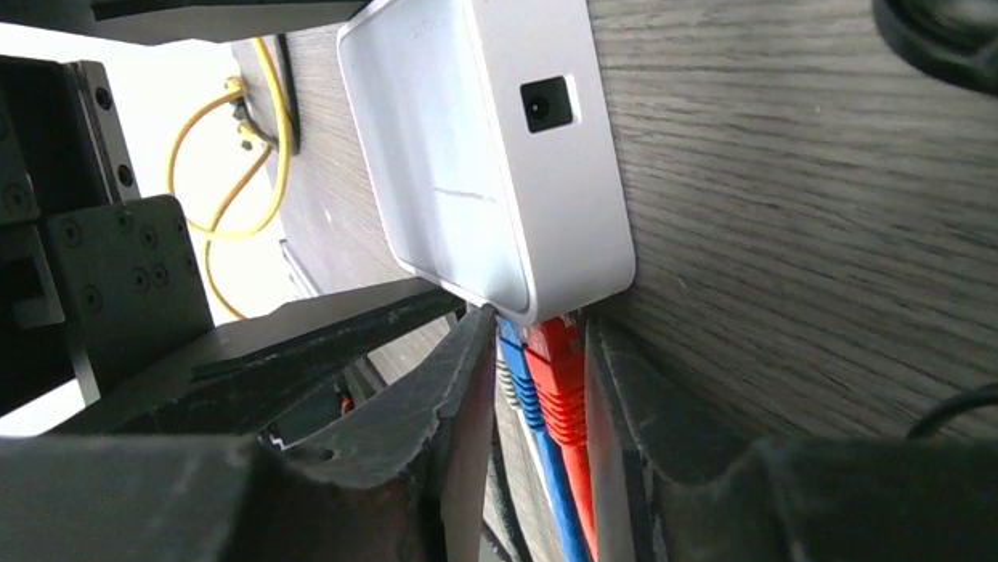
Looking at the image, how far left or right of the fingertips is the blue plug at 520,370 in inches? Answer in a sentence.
I need to move sideways to line up with the blue plug at 520,370, and the move is 0.2 in to the left.
